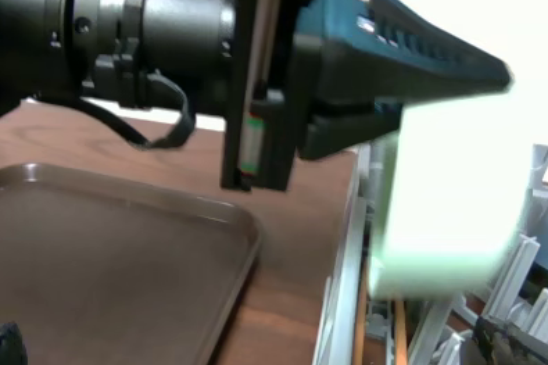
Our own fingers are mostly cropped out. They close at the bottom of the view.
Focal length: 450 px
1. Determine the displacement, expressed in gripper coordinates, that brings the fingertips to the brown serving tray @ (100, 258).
117 mm left, 136 mm down, 250 mm forward.
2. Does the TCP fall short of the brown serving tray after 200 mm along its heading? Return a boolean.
True
